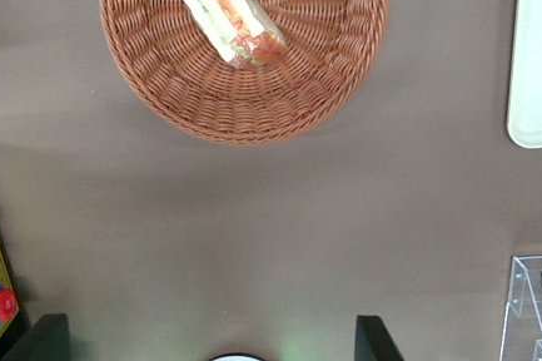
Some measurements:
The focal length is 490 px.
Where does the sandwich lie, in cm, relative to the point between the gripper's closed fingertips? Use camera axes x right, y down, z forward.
-1.3, -20.2, 28.3
